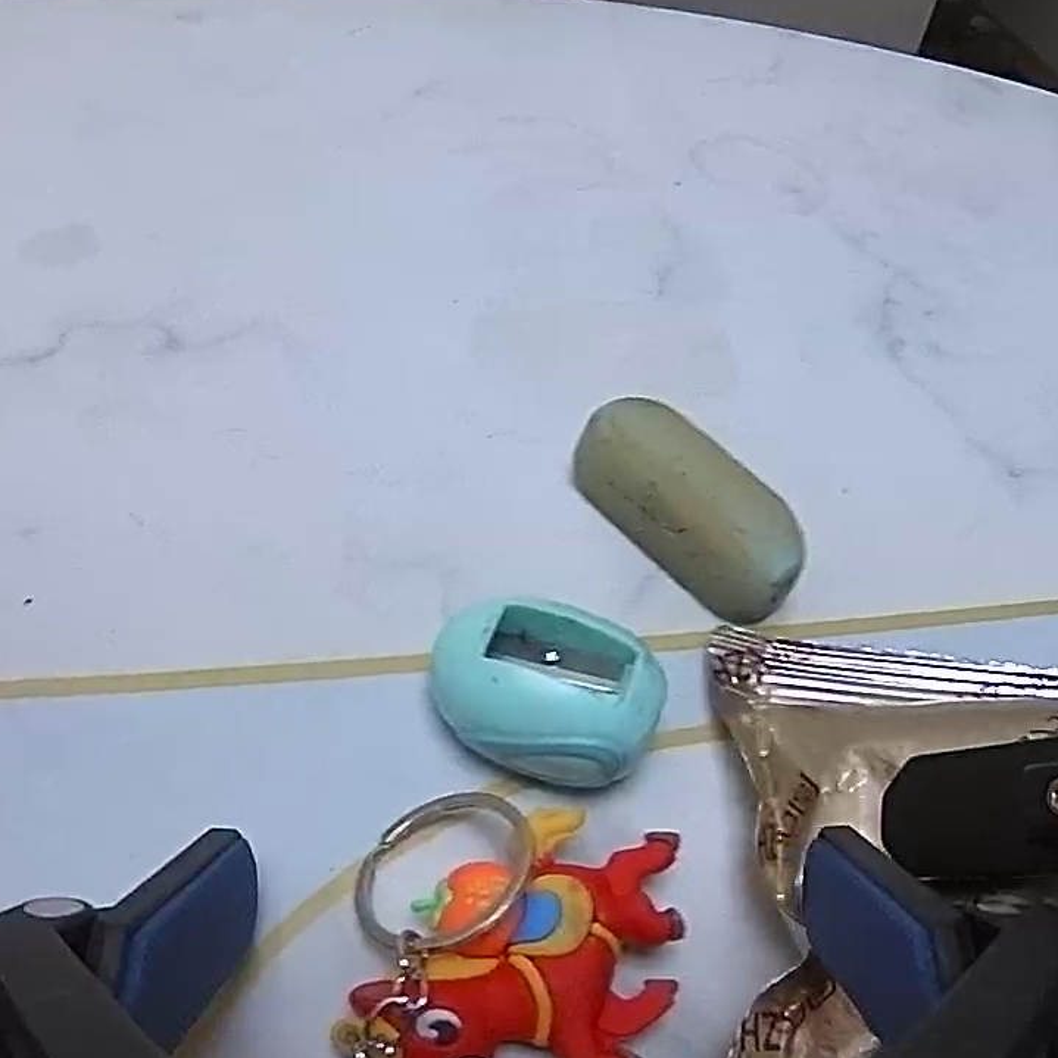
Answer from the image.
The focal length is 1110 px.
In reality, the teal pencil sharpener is 1.5 inches wide.
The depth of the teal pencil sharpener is 6.9 inches.
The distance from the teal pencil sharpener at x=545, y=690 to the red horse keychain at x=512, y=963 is 1.7 inches.
